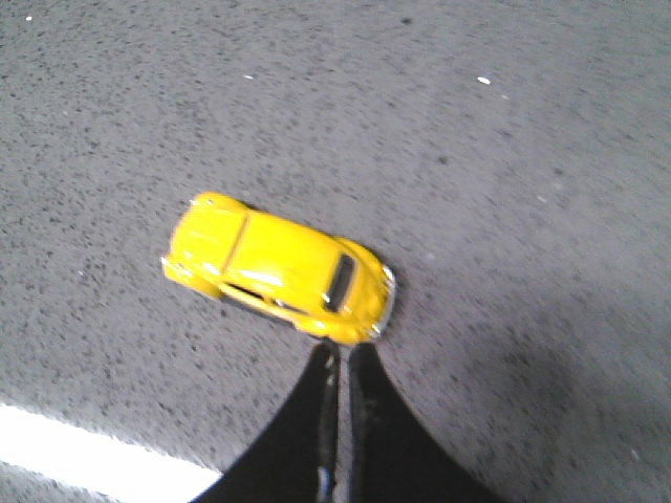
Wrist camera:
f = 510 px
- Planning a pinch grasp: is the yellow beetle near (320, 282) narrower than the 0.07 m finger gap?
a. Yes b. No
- a
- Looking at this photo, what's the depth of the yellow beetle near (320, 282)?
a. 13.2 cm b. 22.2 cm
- b
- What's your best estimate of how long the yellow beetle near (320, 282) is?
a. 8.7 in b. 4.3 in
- b
